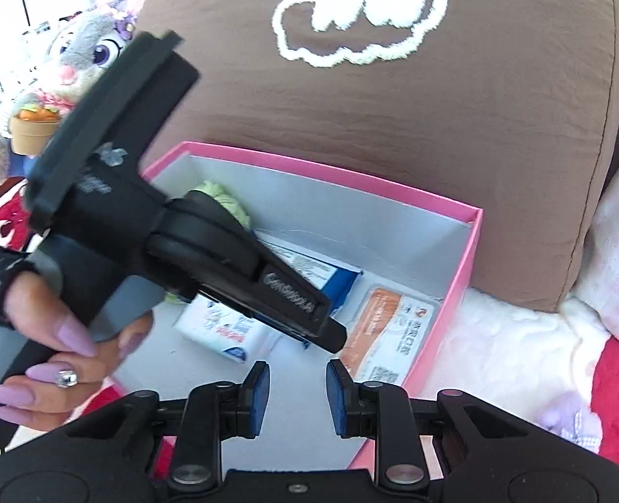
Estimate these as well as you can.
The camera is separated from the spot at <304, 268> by 31.5 cm.
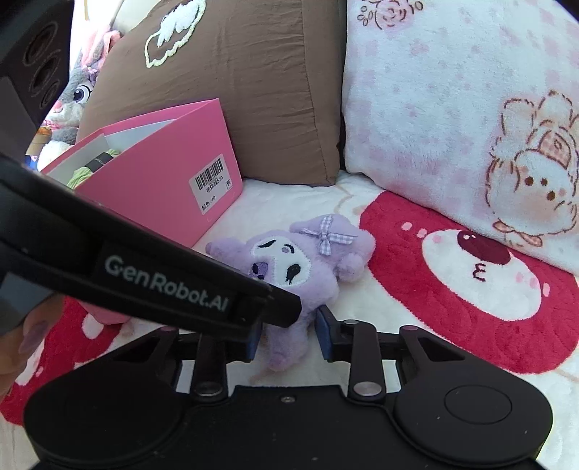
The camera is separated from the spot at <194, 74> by 24.6 cm.
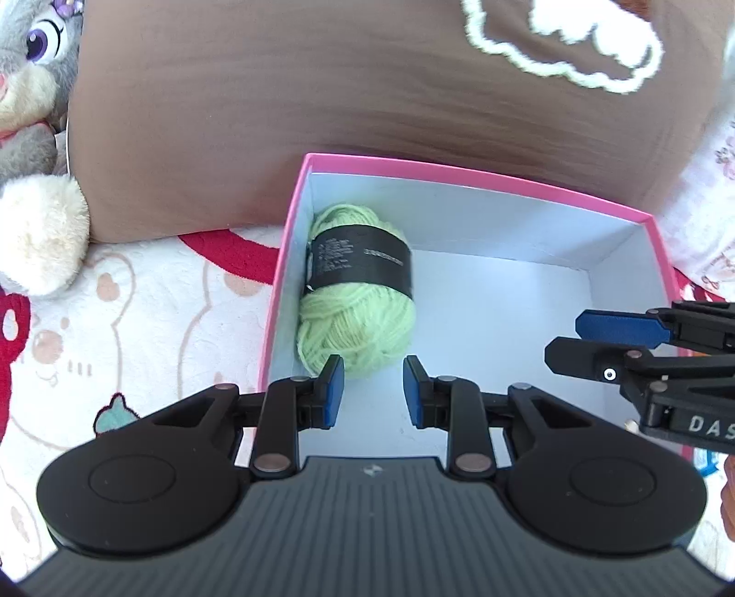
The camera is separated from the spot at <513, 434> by 8.1 cm.
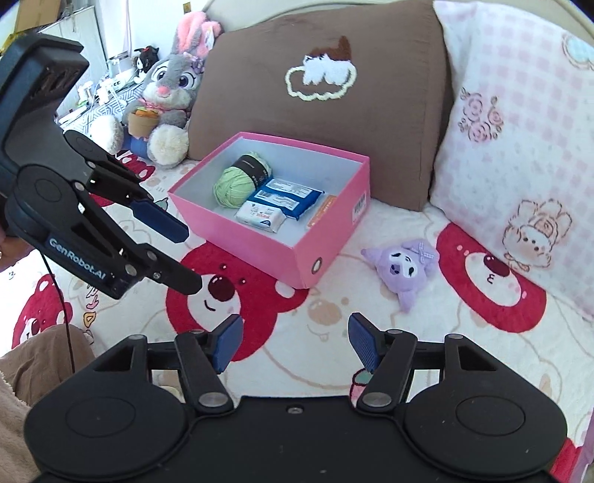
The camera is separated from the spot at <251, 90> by 50.1 cm.
